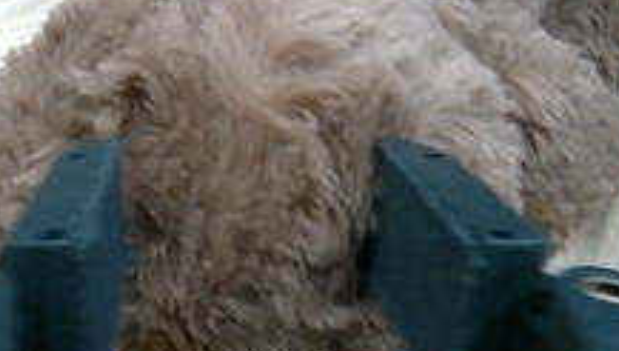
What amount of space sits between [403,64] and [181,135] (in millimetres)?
47

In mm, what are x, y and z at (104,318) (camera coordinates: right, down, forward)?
(-30, 21, 87)

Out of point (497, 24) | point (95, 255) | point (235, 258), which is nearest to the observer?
point (95, 255)

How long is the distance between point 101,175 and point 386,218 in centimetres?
4.7

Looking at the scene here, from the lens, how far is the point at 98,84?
11.7cm

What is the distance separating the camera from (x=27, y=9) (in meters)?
0.333

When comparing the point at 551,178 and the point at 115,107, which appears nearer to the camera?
the point at 115,107

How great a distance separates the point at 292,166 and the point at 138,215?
3.0 centimetres

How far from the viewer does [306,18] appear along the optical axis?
0.129 m

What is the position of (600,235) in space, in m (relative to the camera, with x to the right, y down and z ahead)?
(0.113, 0.024, 0.264)

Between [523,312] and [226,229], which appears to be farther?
[226,229]

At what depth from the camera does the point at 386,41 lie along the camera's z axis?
132mm

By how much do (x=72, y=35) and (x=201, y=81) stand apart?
1.38 inches

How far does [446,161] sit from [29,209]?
0.067 meters

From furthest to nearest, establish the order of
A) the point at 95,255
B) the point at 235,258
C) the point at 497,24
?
the point at 497,24
the point at 235,258
the point at 95,255

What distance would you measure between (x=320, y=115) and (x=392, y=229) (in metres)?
0.024

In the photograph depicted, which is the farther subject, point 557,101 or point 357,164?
point 557,101

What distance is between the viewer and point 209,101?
0.112 metres

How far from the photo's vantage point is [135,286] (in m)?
0.111

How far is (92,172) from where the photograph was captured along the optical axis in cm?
9.5

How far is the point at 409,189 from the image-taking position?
98 millimetres

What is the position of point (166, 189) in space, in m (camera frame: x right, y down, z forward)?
(-0.026, 0.003, 0.112)

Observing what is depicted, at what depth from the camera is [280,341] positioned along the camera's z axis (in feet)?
0.363
